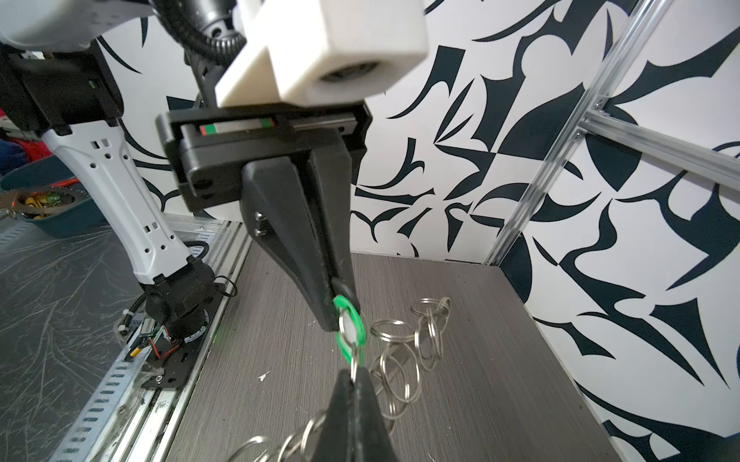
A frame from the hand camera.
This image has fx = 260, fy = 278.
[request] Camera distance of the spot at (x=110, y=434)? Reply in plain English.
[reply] In camera coordinates, the spot at (x=110, y=434) has a depth of 34.6 centimeters.
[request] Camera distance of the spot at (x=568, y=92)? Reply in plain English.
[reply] In camera coordinates, the spot at (x=568, y=92) has a depth of 56.9 centimeters.
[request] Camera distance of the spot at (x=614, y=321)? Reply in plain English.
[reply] In camera coordinates, the spot at (x=614, y=321) has a depth of 49.8 centimeters.
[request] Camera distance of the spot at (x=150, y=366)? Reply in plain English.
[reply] In camera coordinates, the spot at (x=150, y=366) has a depth of 41.0 centimeters.
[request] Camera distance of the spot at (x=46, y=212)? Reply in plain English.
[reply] In camera coordinates, the spot at (x=46, y=212) has a depth of 58.2 centimeters.
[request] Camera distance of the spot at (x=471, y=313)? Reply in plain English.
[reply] In camera coordinates, the spot at (x=471, y=313) has a depth of 61.8 centimeters.
